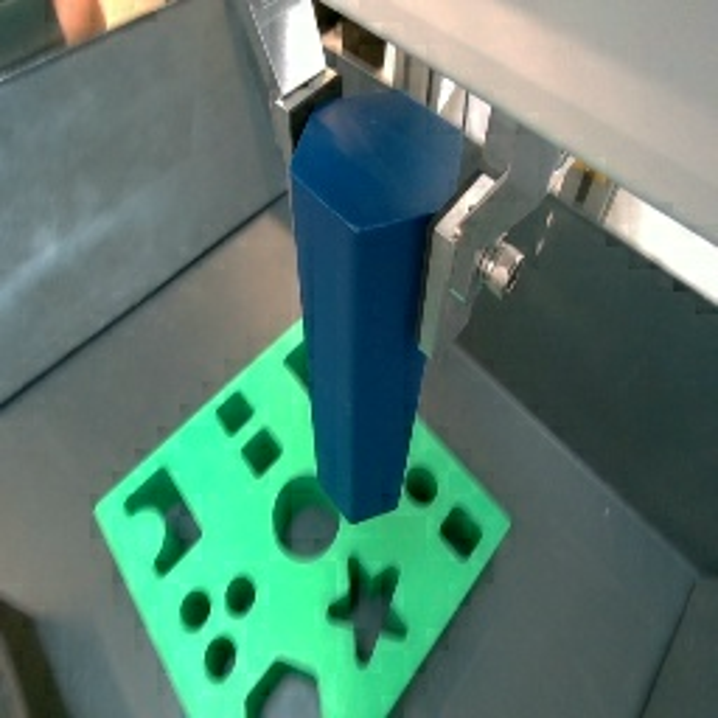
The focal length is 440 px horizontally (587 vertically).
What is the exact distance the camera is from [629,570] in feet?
1.216

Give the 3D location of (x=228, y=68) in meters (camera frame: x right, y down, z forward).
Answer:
(-0.156, -0.278, 0.555)

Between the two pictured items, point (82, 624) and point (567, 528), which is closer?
point (82, 624)

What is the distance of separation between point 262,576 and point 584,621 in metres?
0.261

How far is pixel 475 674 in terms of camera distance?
1.102ft

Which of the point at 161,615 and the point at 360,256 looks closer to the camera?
the point at 360,256

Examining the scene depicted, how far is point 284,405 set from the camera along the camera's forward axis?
15.28 inches

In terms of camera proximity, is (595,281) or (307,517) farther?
(307,517)

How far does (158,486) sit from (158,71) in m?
0.370

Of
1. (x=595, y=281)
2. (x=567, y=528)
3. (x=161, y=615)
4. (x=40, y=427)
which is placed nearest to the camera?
(x=161, y=615)

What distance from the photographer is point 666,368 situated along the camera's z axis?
323mm

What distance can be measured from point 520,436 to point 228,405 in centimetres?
28.1

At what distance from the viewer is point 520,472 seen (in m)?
0.412

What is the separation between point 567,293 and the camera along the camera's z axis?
0.356 metres

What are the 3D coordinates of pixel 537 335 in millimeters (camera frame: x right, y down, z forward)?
(169, -16, 396)

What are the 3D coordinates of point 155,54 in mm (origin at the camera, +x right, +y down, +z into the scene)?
(-229, -267, 508)

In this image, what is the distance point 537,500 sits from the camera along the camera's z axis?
0.399 m

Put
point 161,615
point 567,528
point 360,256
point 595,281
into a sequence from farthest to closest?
point 567,528
point 595,281
point 161,615
point 360,256

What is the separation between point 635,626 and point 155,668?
38.3 cm

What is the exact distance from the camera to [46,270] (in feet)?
1.518

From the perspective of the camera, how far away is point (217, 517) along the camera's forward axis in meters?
0.342

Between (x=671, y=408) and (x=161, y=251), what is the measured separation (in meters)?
0.524

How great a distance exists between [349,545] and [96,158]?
0.422m
